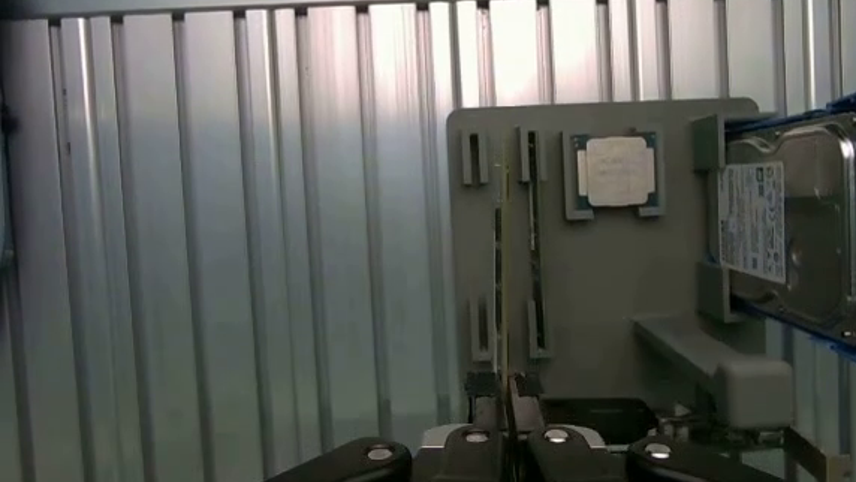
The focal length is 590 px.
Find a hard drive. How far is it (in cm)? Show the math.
Position in the image: (829, 280)
Edges: (810, 118), (815, 333)
Size in pixels = sqrt((815 - 810)^2 + (333 - 118)^2) = 215 px
Physical size: about 10.2 cm
Depth = focal length * physical size / size in pixels = 590 * 10.2 / 215 = 28.0 cm
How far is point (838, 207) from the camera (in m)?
0.251
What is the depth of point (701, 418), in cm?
34.3
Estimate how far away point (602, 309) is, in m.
0.388
